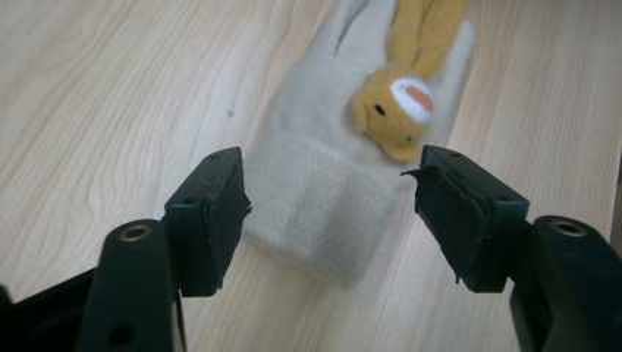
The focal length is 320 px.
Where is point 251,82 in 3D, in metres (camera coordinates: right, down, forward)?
(-0.037, -0.059, 0.202)

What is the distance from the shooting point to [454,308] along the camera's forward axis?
0.165 meters

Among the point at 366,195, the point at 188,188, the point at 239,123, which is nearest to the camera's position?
the point at 188,188

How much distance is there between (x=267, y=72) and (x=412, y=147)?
0.108 meters

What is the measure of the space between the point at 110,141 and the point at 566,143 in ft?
0.912

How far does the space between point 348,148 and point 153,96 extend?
127 millimetres

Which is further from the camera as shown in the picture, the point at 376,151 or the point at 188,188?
the point at 376,151

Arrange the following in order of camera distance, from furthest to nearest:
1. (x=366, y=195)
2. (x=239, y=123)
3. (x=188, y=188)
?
1. (x=239, y=123)
2. (x=366, y=195)
3. (x=188, y=188)

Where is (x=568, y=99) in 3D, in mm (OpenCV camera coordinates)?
(169, -50, 206)

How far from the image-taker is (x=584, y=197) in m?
0.186

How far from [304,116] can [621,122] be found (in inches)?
8.08

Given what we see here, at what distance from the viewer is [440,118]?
19.4cm

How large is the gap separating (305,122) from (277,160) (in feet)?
0.081

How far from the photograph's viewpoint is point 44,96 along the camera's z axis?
0.194m

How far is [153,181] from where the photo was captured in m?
0.179

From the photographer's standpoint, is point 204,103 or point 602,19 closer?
point 204,103

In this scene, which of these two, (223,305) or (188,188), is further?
(223,305)

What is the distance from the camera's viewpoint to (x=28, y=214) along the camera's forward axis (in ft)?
0.563

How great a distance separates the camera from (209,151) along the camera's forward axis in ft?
0.611

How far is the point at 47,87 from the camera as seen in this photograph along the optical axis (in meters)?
0.196

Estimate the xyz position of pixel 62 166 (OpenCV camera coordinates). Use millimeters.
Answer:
(-142, -5, 180)

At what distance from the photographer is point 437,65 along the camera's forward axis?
0.168 m

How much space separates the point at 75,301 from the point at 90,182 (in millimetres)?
140
